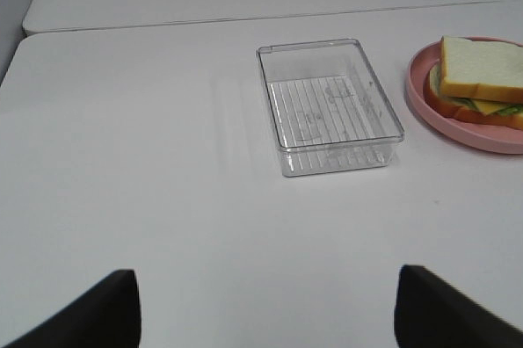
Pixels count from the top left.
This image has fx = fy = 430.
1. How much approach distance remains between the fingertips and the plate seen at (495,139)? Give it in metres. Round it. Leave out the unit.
0.36
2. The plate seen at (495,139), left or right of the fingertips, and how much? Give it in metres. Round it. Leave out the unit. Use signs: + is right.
0.26
